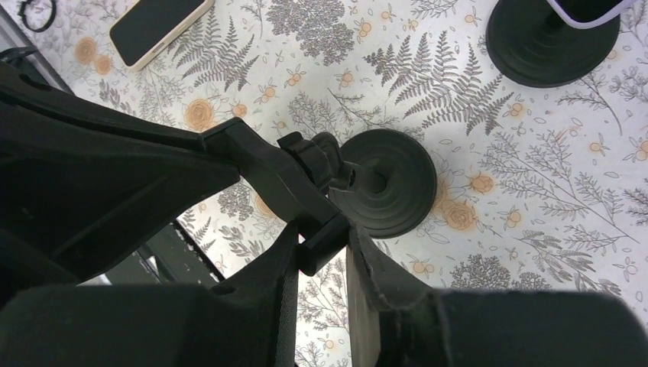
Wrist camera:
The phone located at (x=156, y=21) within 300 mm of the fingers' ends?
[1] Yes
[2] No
2
